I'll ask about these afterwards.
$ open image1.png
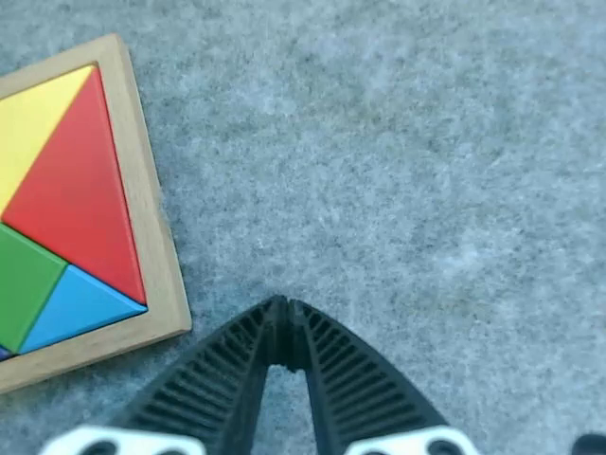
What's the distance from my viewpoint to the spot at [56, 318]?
About 14.6 cm
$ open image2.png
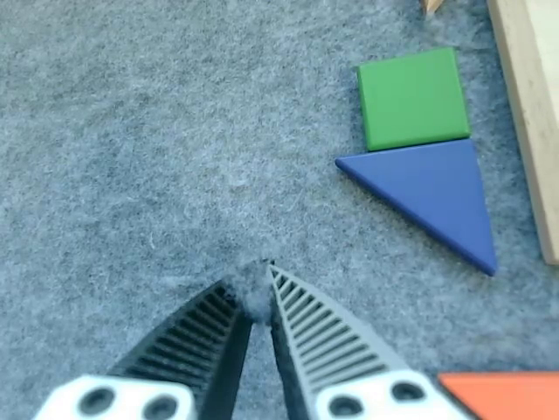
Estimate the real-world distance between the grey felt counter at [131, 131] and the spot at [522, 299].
About 16.8 cm
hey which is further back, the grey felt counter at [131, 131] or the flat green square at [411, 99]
The grey felt counter
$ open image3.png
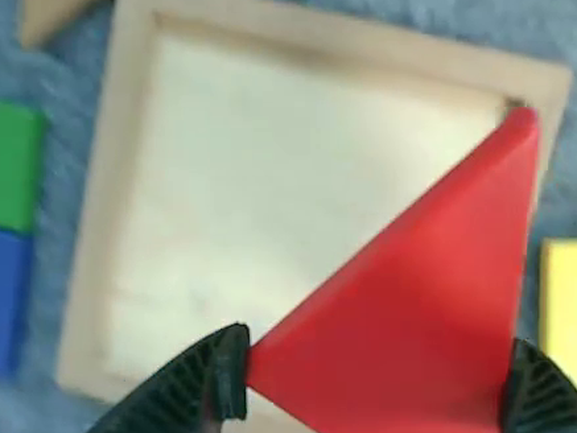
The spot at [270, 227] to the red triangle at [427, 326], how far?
About 7.6 cm
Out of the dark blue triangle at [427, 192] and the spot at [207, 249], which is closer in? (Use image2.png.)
The dark blue triangle at [427, 192]
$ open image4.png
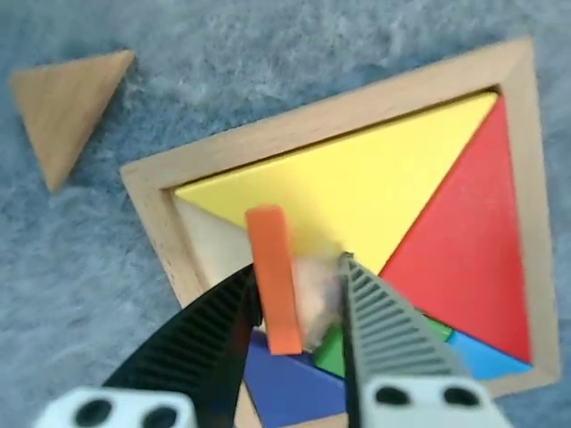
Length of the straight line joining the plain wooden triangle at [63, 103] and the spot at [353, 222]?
About 9.2 cm
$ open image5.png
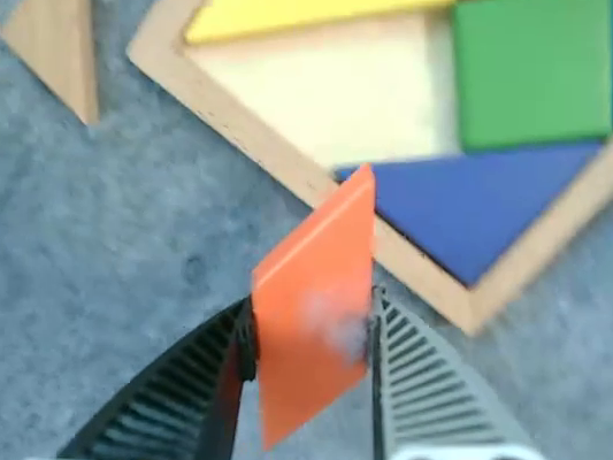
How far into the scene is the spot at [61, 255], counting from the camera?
About 16.6 cm
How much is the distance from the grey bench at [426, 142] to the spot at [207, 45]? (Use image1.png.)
About 9.5 cm
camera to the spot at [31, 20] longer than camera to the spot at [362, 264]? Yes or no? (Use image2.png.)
Yes
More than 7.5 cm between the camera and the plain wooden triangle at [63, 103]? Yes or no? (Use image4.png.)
Yes
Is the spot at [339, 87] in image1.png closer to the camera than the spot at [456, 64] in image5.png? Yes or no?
No
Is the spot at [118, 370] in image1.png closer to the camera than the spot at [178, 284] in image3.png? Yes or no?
Yes
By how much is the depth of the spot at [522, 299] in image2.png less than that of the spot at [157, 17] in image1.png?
5.1 cm
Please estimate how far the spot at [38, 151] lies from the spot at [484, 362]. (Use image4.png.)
About 16.1 cm
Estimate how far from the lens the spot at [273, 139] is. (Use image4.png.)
About 11.9 cm
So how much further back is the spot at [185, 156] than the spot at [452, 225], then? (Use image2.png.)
About 4.1 cm
